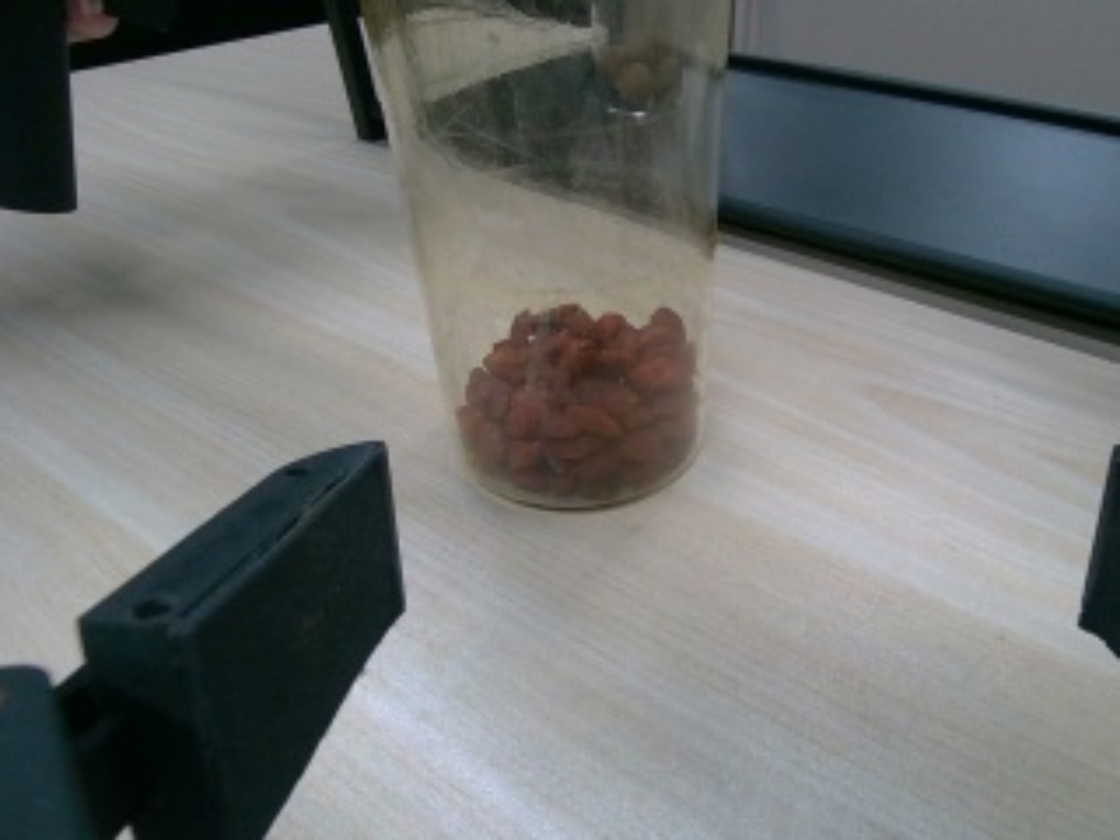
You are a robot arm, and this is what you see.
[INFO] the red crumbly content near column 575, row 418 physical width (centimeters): 5.2
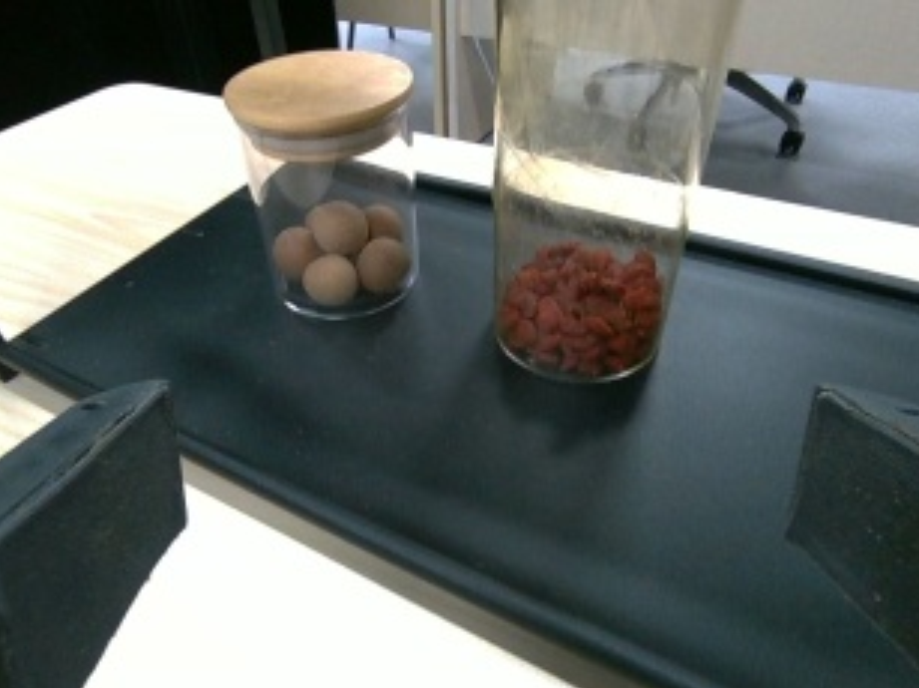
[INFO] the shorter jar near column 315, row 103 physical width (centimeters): 6.1
